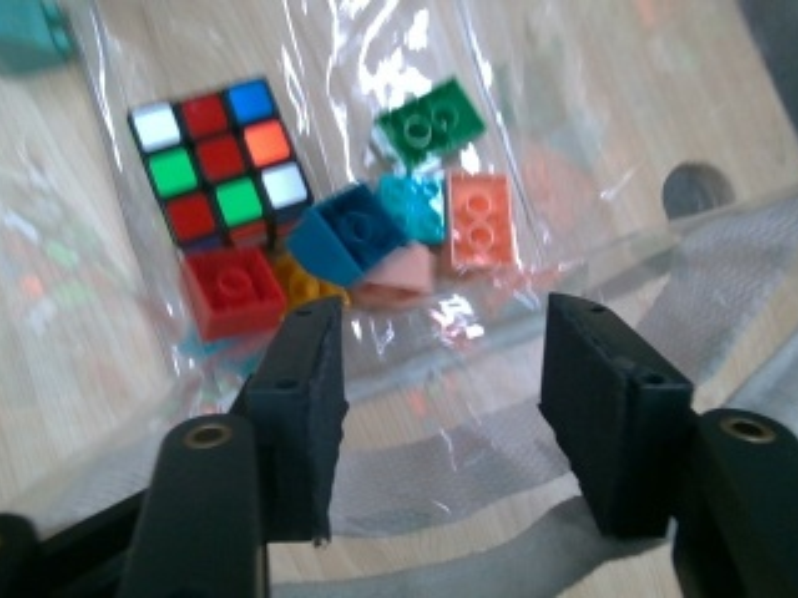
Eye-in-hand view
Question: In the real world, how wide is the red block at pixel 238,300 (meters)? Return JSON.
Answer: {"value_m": 0.033}

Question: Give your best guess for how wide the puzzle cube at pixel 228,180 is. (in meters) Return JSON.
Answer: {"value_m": 0.053}

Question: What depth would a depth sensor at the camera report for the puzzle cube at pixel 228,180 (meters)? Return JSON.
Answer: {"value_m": 0.208}

